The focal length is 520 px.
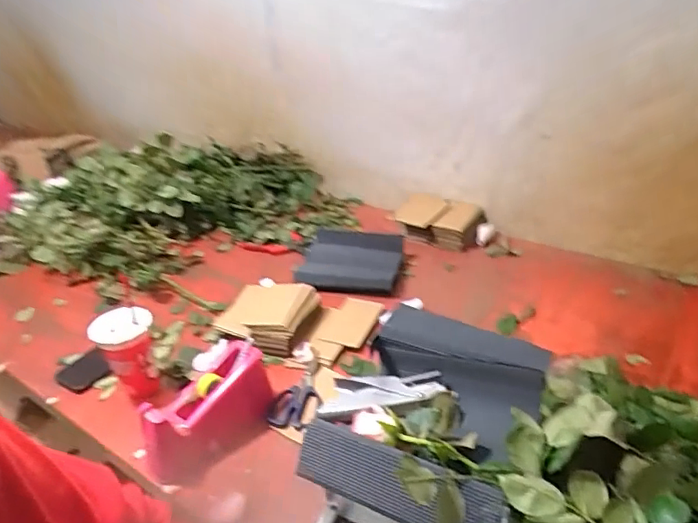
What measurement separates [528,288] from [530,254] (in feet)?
0.47

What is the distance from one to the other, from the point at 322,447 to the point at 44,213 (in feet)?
3.67

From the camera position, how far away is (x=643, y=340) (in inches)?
34.97

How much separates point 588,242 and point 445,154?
0.41 metres

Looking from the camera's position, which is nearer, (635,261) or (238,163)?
(635,261)

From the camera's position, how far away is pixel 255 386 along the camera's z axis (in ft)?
2.69

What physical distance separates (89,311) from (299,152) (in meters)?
0.74

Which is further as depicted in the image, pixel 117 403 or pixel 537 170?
pixel 537 170

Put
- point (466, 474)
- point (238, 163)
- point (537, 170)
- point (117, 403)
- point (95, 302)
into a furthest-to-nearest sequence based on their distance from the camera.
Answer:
1. point (238, 163)
2. point (537, 170)
3. point (95, 302)
4. point (117, 403)
5. point (466, 474)

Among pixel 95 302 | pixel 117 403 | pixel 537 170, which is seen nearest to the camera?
pixel 117 403

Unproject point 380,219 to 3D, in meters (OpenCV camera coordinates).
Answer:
(0.086, -0.113, 1.401)

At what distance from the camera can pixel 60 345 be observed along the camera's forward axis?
1040mm

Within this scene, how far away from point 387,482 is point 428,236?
2.599ft

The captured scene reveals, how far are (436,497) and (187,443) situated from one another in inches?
15.65

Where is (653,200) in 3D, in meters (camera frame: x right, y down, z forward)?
(0.619, -0.125, 1.063)

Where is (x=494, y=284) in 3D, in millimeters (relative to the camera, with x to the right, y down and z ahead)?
(324, 51, 1160)

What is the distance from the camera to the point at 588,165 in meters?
1.17

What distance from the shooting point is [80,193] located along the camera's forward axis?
1395 mm

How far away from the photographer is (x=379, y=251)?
3.887 feet

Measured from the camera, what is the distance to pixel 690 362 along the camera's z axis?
33.30 inches

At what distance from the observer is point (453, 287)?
1.15 meters

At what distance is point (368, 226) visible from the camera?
1.39 m

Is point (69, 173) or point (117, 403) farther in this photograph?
point (69, 173)
